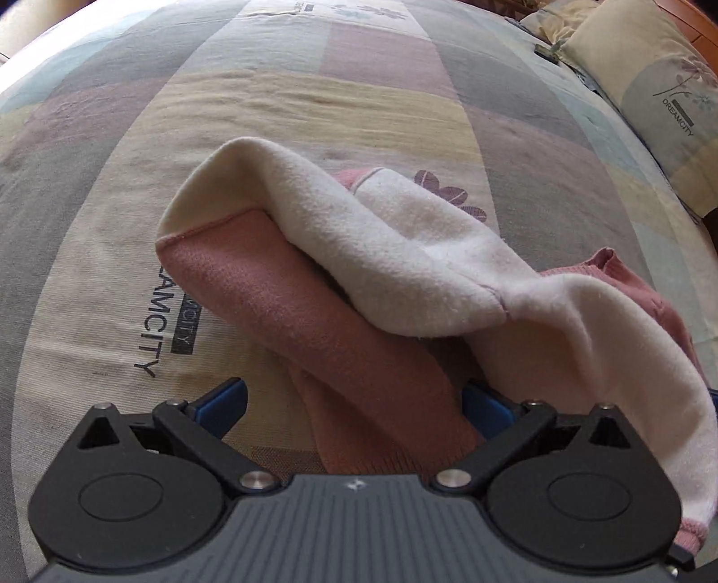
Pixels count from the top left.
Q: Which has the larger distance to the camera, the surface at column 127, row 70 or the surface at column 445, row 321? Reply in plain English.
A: My answer is the surface at column 127, row 70.
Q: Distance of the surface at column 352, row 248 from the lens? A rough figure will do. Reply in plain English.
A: Estimated at 13 centimetres.
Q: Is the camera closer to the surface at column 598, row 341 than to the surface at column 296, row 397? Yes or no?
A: Yes
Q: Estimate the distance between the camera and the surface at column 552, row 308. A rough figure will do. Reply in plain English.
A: Around 12 centimetres.
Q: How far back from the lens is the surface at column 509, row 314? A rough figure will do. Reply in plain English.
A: Approximately 12 centimetres.
